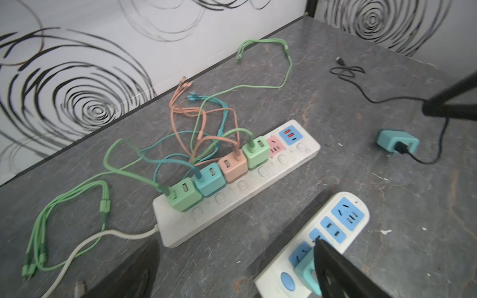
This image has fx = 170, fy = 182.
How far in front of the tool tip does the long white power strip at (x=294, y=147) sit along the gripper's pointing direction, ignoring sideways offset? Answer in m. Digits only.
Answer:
0.212
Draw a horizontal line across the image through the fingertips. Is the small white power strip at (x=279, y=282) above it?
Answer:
no
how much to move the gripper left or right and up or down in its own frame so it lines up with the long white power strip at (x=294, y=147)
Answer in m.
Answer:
right 0.108 and down 0.042
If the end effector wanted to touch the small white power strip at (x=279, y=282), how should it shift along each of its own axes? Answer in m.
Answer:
right 0.055, down 0.148 and forward 0.058
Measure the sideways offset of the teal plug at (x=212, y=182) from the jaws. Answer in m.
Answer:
left 0.033
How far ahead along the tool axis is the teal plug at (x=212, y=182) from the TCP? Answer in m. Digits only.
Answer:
0.138
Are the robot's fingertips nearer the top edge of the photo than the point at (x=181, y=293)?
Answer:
yes
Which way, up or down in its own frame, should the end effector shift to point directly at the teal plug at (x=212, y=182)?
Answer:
down
